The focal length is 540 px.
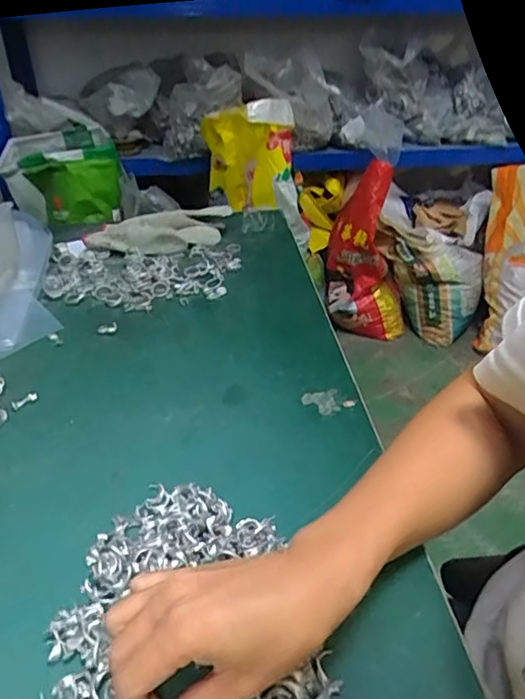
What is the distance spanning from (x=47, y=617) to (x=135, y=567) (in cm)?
5.8

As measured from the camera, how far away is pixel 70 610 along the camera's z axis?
1.055 feet

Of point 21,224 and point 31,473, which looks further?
point 21,224

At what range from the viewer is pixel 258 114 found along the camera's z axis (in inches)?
59.64

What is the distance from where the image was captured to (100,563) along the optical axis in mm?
345

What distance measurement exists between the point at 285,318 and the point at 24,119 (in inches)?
57.79

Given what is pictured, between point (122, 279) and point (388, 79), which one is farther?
point (388, 79)

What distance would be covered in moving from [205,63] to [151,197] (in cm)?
56.0

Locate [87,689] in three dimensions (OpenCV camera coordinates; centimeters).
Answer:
(-9.2, 17.9, 28.6)

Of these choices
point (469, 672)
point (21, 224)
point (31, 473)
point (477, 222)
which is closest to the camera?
point (469, 672)

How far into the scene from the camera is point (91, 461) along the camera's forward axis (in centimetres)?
43.4

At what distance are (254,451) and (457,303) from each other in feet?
5.260

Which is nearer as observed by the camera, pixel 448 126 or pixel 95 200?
pixel 95 200

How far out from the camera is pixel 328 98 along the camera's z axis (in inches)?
71.43

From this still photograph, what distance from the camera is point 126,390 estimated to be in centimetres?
50.1

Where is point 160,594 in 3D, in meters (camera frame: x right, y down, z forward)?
(-0.050, 0.121, 0.269)

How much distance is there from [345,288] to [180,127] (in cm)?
75.7

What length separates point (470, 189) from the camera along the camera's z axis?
2.224m

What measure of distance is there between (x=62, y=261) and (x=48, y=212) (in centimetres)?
101.5

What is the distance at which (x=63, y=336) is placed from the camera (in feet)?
1.898

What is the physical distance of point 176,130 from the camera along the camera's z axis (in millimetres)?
1781

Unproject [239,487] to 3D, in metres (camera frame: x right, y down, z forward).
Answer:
(-0.017, 0.102, 0.401)

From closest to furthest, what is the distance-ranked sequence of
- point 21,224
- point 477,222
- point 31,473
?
1. point 31,473
2. point 21,224
3. point 477,222
